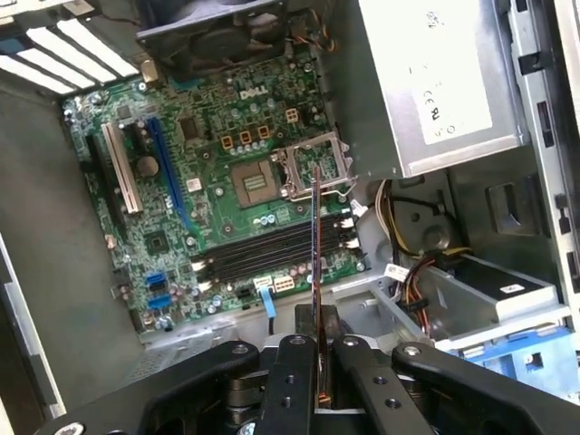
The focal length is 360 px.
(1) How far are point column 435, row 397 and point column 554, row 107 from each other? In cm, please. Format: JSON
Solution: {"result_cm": 19.3}
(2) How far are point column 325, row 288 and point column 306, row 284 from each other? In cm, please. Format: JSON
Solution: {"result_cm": 2.4}
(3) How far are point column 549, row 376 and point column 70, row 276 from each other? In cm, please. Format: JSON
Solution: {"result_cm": 35.3}
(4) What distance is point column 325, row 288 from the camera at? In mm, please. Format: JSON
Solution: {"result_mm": 377}
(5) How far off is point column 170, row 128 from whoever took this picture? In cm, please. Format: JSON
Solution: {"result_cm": 34.6}
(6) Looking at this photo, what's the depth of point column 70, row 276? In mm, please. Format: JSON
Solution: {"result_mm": 291}
